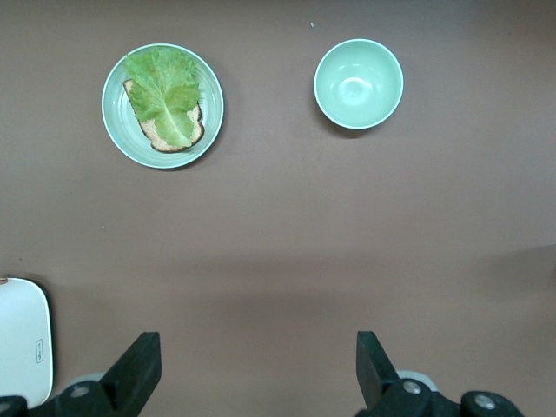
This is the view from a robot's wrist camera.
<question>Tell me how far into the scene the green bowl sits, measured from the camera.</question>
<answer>About 546mm from the camera.</answer>
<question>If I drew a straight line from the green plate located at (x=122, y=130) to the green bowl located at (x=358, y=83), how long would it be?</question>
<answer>Just about 396mm.</answer>
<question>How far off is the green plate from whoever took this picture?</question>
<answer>It's roughly 554mm from the lens.</answer>
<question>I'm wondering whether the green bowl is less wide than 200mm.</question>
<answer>Yes.</answer>
